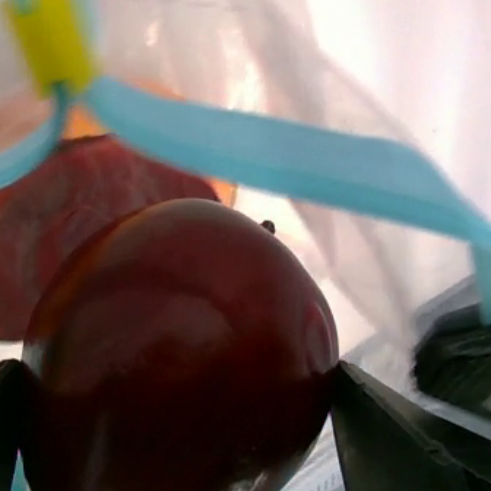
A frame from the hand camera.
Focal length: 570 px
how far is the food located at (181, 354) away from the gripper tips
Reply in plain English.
approx 4.5 cm

